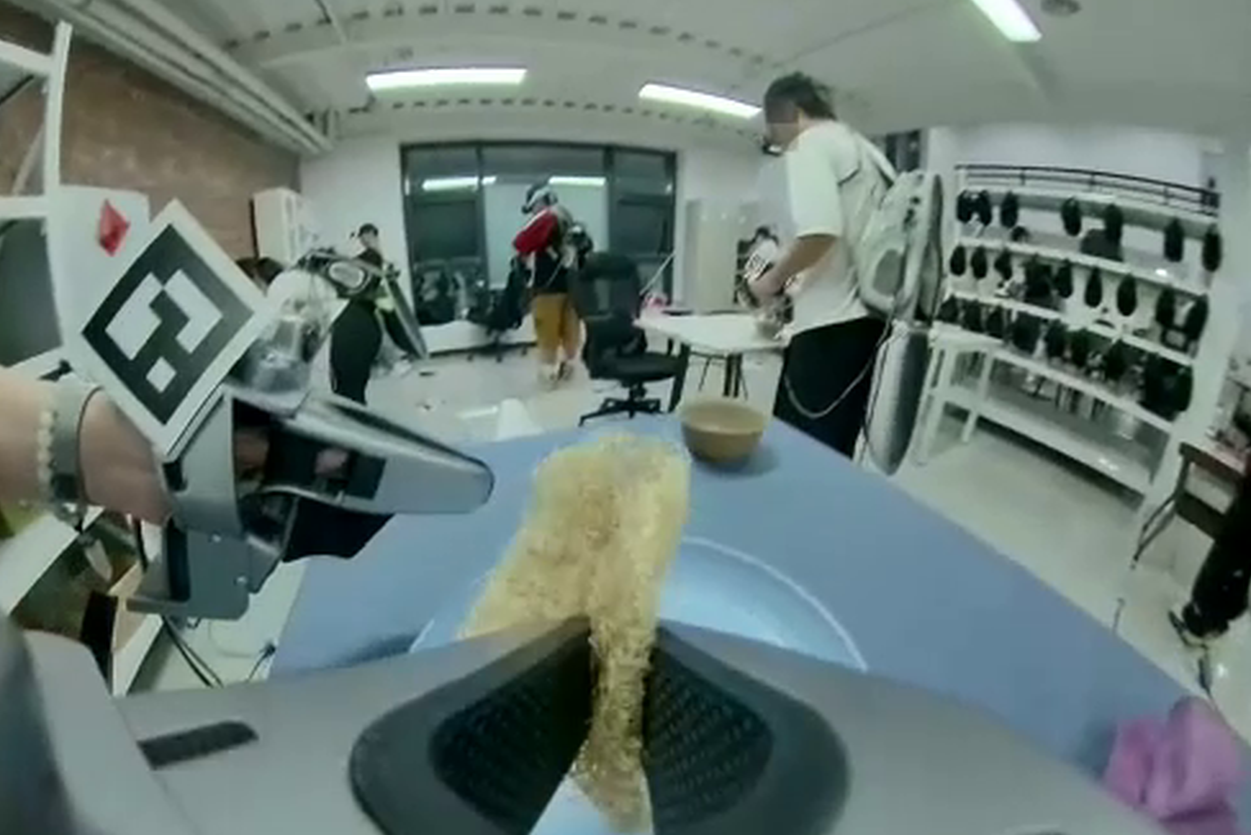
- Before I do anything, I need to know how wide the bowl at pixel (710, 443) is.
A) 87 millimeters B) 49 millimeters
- A
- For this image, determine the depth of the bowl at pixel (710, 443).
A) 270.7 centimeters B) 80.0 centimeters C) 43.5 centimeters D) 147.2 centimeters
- C
